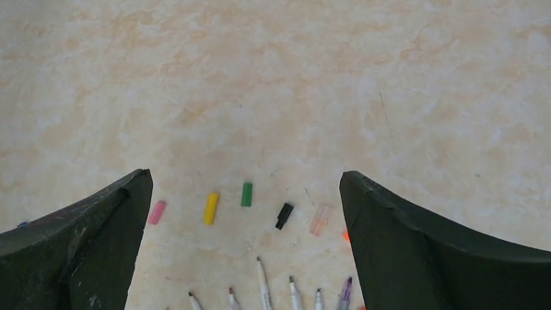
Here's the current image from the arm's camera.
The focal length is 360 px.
To be in line with the white pen near (296,297), the fingertips should slide 5.1 cm right.
I need to move sideways to line up with the black cap near (287,208), and the move is 4.4 cm right.
Moving straight along its axis, the tool tip reaches the level of the black cap near (287,208) after 13.4 cm.
Ignoring sideways offset, the white pen near (296,297) is ahead of the fingertips along the gripper's pointing direction by 3.9 cm.
